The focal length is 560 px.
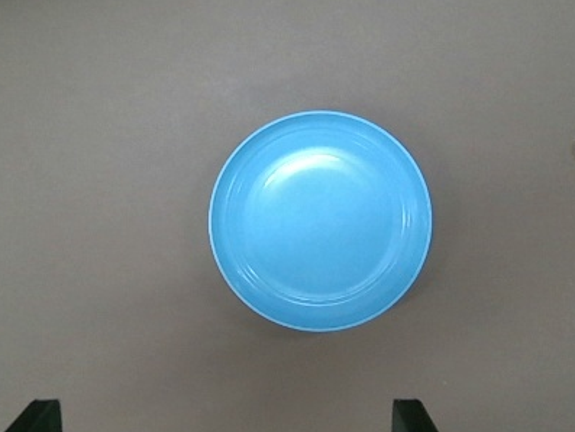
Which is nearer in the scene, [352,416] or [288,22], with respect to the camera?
[288,22]

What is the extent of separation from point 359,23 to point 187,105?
0.571 ft

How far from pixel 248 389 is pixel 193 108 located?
27.3cm

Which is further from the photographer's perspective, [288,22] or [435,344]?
[435,344]

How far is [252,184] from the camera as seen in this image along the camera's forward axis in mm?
515

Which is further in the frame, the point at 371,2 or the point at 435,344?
the point at 435,344

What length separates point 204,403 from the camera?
54.7cm

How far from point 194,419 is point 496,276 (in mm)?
319

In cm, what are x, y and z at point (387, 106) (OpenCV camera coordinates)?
(9.1, -10.1, 51.6)

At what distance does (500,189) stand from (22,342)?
1.573 ft

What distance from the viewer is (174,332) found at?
0.539 meters

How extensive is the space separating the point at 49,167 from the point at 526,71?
450 mm

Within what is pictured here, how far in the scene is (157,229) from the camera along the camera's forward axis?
1.732 feet

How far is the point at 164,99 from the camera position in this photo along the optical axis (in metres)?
0.514

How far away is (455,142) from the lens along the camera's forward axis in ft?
1.706

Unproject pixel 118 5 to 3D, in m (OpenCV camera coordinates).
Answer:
(-0.157, -0.195, 0.505)

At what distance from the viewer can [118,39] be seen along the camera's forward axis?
0.508m

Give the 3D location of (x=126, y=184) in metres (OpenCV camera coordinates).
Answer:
(-0.152, -0.030, 0.523)

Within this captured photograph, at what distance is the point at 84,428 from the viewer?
55.0 cm

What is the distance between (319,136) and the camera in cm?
51.0

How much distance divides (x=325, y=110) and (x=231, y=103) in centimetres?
8.7
